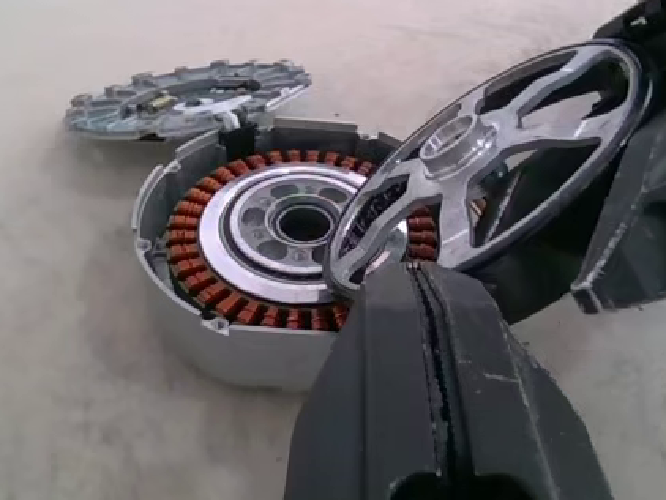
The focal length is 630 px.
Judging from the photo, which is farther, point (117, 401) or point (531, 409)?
point (117, 401)

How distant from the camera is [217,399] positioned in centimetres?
16.1

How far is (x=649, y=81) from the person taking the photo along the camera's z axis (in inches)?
4.80

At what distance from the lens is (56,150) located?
0.227 m

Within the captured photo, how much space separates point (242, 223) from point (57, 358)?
58mm

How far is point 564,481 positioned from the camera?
5.9 centimetres

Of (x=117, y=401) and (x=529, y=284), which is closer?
(x=529, y=284)

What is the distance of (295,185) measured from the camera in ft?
0.578

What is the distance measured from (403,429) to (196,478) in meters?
0.100

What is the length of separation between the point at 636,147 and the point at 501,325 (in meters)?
0.047

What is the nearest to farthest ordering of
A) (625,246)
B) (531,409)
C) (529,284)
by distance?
(531,409), (625,246), (529,284)

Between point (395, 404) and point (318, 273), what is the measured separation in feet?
0.313

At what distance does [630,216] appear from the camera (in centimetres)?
8.9

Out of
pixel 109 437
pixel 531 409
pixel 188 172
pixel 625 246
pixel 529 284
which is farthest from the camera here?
pixel 188 172

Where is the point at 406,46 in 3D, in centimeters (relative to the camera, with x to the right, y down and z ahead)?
(3.7, -10.3, 30.9)

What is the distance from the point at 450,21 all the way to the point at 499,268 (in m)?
0.264

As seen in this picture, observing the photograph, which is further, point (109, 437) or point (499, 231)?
point (109, 437)

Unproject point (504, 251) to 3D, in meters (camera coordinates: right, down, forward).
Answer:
(0.030, 0.000, 0.109)

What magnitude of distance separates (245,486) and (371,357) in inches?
3.61

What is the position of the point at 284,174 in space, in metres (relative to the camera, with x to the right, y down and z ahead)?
(-0.013, -0.022, 0.179)

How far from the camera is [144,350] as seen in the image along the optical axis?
167 mm

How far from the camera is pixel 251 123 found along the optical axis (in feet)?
0.646

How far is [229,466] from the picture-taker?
14.9 centimetres
